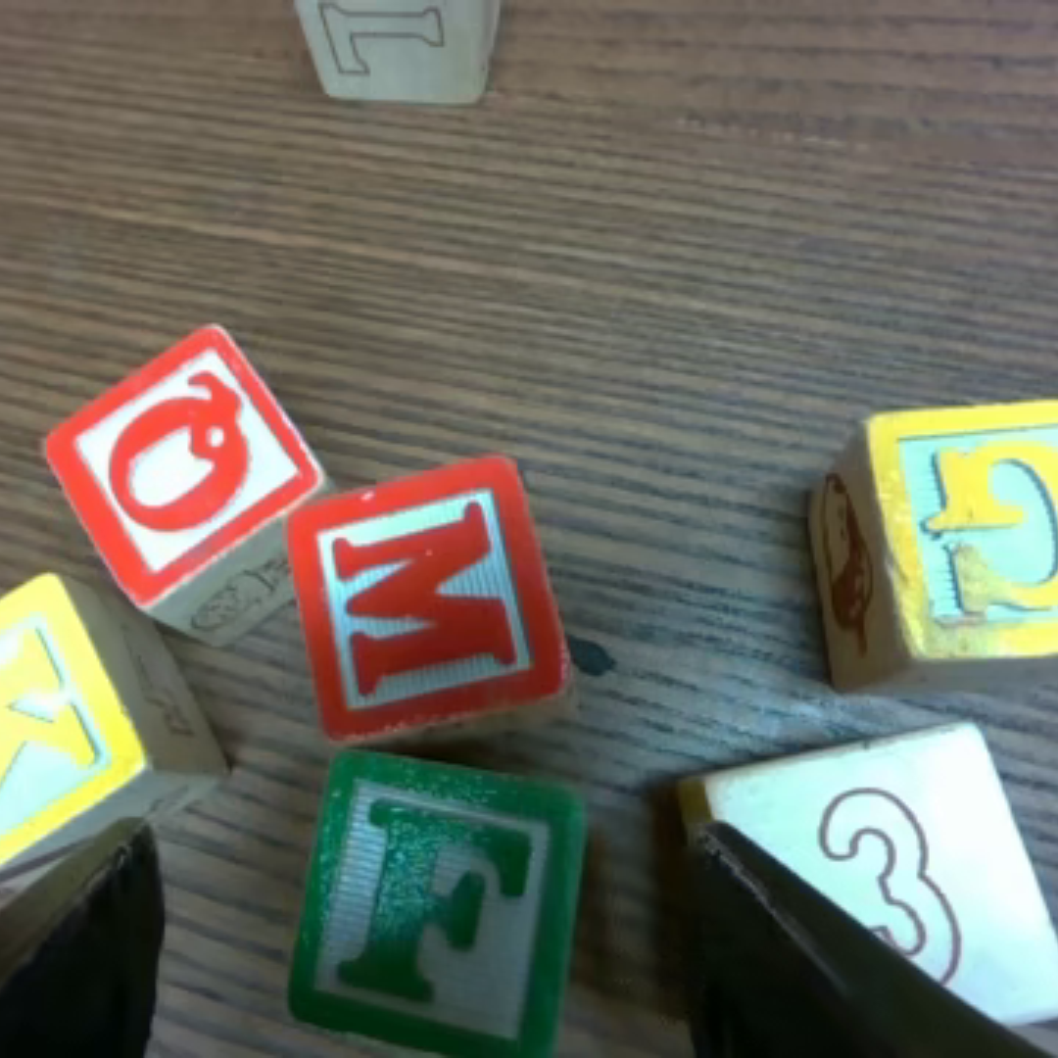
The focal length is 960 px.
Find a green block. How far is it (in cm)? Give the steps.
Pixel: (433, 950)
Endpoints: (310, 884), (570, 932)
Span in the image = √((570 − 310)² + (932 − 884)²) = 264 px
Actual span ≈ 2.9 cm
Distance from the camera = focal length × actual span / span in the image = 960 × 2.9 / 264 = 10.5 cm
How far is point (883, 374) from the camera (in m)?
0.14
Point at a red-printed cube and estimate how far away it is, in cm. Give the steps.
Pixel: (183, 465)
Endpoints: (125, 383), (275, 607)
Span in the image = √((275 − 125)² + (607 − 383)²) = 270 px
Actual span ≈ 3.8 cm
Distance from the camera = focal length × actual span / span in the image = 960 × 3.8 / 270 = 13.5 cm
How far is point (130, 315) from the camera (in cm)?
16.8
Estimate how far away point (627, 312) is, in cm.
15.4
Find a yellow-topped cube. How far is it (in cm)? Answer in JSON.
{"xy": [994, 571], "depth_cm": 10.6}
